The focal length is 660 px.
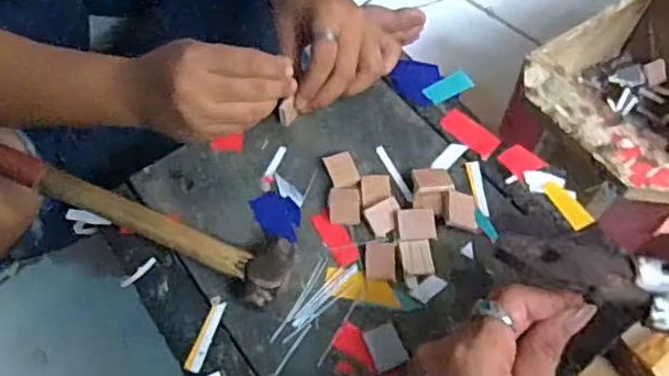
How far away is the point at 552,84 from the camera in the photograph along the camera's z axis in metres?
0.554

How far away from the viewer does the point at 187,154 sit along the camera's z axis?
48.3cm

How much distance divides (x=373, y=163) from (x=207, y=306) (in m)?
0.152

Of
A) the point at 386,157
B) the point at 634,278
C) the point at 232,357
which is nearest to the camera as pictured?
the point at 634,278

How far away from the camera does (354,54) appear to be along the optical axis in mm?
478

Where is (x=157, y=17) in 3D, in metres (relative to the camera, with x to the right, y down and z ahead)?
(-0.199, -0.192, 0.713)

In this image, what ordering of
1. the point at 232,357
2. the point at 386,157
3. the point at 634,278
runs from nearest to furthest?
the point at 634,278 → the point at 232,357 → the point at 386,157

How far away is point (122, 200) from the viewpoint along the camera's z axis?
0.447 m

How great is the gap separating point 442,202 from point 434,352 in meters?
0.128

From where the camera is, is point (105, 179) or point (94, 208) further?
point (105, 179)

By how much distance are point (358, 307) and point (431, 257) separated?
58 mm

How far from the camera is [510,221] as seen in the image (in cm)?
46.6

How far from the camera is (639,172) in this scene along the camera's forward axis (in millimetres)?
520

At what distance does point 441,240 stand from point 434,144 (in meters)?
0.076

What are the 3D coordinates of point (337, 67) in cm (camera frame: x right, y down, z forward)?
(0.1, -8.8, 47.5)

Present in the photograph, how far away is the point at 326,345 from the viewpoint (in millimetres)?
425

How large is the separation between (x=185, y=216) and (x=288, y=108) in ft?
0.354

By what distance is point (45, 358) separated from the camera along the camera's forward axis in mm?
604

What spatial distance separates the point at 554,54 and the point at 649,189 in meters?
0.137

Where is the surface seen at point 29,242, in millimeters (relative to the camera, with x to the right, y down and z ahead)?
(-244, 43, 516)

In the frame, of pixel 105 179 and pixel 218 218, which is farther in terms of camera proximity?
pixel 105 179

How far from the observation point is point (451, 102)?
507 mm

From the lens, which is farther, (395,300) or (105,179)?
(105,179)
